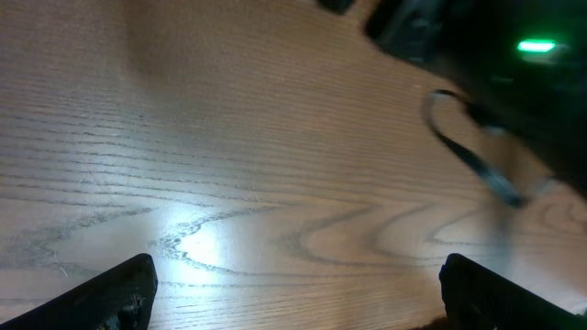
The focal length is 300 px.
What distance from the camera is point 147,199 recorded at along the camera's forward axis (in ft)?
0.743

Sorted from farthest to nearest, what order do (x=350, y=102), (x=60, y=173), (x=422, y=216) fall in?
1. (x=422, y=216)
2. (x=350, y=102)
3. (x=60, y=173)

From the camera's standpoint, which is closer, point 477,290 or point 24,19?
point 477,290

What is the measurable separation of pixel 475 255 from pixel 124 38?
496 millimetres

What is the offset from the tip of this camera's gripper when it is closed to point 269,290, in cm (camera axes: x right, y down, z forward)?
(-2.6, 9.4, 20.9)

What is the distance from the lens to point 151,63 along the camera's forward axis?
199 mm

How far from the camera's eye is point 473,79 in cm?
11.4

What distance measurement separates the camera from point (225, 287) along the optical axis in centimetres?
28.2

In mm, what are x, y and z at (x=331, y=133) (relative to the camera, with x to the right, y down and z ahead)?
(33, -29, 271)

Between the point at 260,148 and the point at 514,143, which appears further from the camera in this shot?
the point at 514,143

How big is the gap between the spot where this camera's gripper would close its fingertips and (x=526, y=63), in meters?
0.105

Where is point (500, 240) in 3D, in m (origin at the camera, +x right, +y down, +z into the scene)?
(0.311, 0.114, 0.448)

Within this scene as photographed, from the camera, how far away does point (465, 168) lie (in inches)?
14.24

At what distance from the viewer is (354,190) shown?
0.997 ft

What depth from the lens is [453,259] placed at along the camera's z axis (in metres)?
0.089

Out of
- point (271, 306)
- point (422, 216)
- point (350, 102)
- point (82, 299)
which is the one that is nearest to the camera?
point (82, 299)

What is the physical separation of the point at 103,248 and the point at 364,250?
256 millimetres

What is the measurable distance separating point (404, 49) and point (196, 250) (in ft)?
0.727

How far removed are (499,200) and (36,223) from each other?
1.668 feet

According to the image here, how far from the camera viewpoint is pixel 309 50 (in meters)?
0.238

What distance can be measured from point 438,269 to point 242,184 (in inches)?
12.47

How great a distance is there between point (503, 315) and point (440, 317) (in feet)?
1.545

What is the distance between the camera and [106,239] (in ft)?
0.737

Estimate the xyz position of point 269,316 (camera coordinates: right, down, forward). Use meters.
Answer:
(-0.028, 0.161, 0.317)

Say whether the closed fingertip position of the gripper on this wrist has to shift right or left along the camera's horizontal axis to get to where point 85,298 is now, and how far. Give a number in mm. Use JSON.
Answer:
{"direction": "left", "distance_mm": 46}

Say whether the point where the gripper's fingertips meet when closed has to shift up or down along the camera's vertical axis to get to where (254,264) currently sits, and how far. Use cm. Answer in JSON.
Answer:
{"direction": "down", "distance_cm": 6.1}

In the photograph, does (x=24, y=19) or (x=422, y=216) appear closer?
(x=24, y=19)
